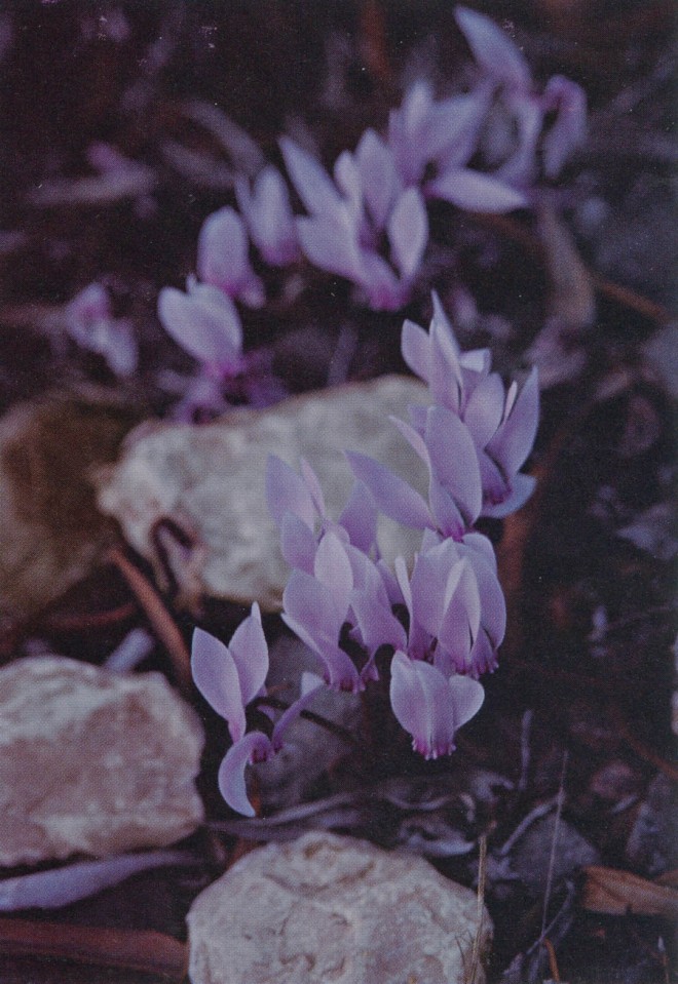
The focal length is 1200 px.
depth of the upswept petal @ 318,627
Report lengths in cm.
I'd say 20.8 centimetres.
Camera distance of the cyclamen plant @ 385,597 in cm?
I'd estimate 20.6 centimetres.
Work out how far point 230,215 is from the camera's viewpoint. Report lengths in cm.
Around 23.0 centimetres.
